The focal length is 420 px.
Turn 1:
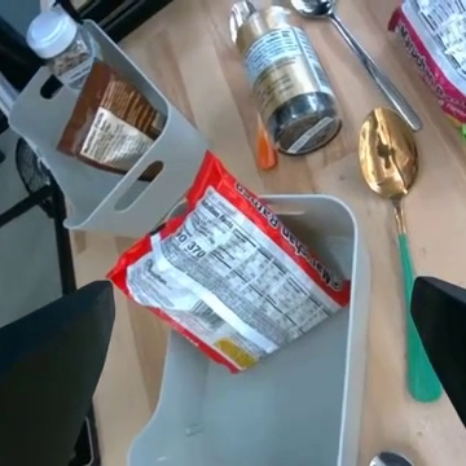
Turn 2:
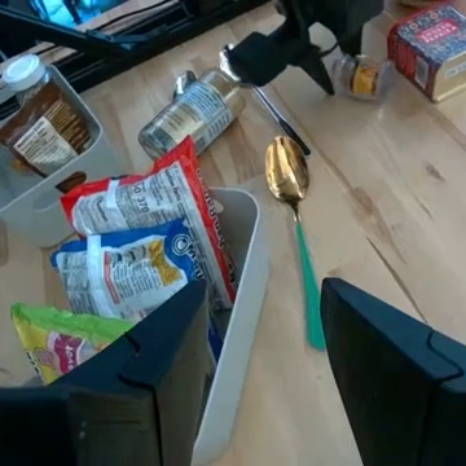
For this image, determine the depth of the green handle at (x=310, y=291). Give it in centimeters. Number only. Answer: 34.8
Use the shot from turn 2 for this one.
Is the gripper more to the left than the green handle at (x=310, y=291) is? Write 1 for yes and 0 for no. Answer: 1
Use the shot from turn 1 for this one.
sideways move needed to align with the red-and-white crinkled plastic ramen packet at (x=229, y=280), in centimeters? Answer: left by 1.3
